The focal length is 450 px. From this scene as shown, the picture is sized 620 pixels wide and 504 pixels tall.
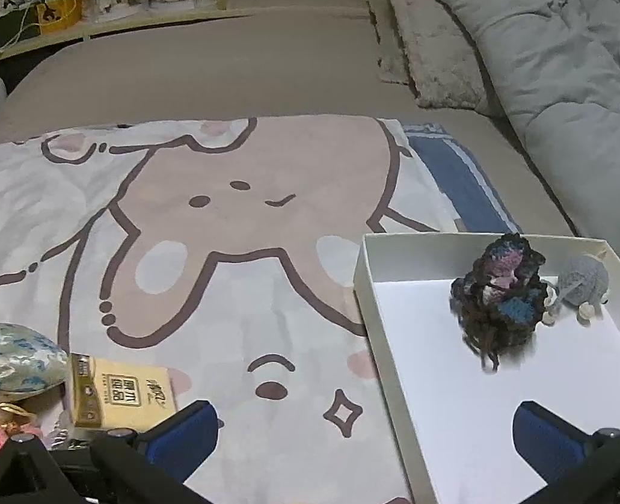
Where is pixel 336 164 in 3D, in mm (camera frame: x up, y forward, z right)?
(100, 508, 29)

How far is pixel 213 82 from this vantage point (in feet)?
2.31

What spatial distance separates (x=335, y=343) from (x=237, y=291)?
0.10 m

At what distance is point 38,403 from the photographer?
0.28 meters

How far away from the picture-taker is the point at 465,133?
650 millimetres

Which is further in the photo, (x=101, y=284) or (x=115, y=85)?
(x=115, y=85)

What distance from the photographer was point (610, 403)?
0.30 m

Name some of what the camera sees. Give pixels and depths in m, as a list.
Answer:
- cartoon blanket (174, 247): 0.409 m
- grey knitted toy (583, 280): 0.353 m
- yellow card box (123, 394): 0.262 m
- patterned drawstring pouch (9, 358): 0.247 m
- white box (370, 283): 0.318 m

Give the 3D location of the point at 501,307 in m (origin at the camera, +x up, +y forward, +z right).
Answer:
(-0.039, 0.311, 0.142)

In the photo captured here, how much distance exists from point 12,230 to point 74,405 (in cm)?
28.8

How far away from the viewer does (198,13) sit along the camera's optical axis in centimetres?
92.7

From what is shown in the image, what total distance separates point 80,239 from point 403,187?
1.120 ft

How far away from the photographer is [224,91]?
0.68 m

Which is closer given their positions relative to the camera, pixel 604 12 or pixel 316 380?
pixel 316 380

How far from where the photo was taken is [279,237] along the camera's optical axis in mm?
427

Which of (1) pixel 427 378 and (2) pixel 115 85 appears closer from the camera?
(1) pixel 427 378

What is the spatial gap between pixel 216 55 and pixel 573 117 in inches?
24.40

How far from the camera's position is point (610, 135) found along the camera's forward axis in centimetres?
47.2
